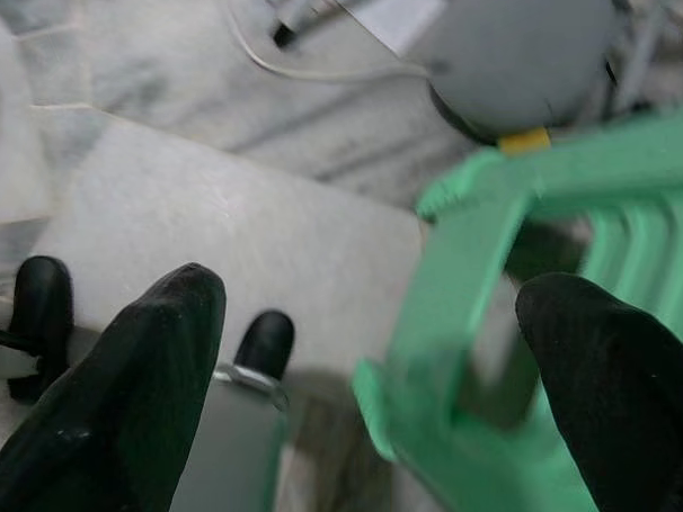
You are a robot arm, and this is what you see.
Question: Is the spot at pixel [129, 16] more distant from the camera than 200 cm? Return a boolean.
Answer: false

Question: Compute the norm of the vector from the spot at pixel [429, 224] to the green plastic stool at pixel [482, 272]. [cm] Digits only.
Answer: 28.7

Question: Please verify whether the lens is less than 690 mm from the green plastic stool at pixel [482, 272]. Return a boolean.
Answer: true

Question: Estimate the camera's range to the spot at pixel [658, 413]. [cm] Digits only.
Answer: 6.1

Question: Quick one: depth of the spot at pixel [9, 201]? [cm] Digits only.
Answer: 63.0

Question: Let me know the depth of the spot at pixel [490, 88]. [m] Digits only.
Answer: 0.584

